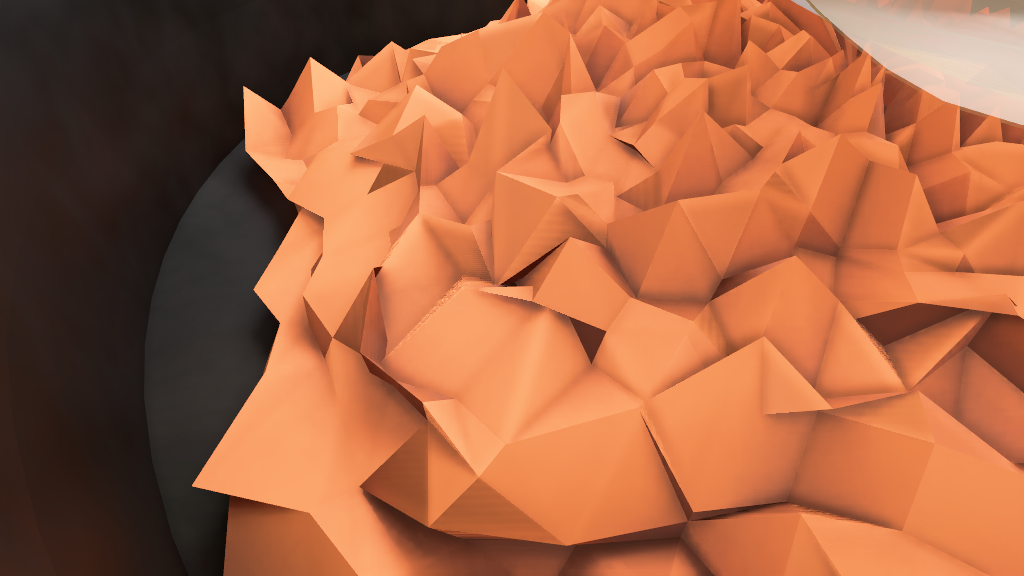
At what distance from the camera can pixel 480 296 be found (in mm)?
289

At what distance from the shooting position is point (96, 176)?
35.9 cm

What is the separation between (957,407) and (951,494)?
0.187ft

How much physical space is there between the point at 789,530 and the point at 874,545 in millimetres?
29

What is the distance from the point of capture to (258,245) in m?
0.440

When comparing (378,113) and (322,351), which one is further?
(378,113)

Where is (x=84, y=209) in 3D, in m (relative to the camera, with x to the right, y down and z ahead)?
(-0.247, -0.045, 0.337)

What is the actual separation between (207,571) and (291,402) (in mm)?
79

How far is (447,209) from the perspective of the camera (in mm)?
359

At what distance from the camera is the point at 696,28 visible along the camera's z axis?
39.8 cm

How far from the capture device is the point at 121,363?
314 mm

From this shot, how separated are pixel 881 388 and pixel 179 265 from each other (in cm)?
42.8

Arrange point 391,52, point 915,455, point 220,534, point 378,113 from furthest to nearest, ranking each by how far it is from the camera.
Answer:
point 391,52 → point 378,113 → point 220,534 → point 915,455

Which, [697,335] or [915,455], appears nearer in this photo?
[915,455]

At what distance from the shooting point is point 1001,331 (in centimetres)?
24.1

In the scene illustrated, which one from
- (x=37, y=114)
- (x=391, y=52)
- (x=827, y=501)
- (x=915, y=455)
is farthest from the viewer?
(x=391, y=52)

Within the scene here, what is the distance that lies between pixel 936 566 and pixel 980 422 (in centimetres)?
7.1

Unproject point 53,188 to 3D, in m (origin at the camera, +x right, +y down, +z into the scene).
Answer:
(-0.246, -0.053, 0.313)

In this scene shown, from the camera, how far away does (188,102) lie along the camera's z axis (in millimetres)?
483

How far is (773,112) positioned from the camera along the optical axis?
0.357m

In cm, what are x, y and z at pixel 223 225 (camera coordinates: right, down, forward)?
(-22.4, -4.9, 45.4)

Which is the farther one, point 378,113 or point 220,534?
point 378,113

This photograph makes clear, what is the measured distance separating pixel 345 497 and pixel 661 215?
0.187 m
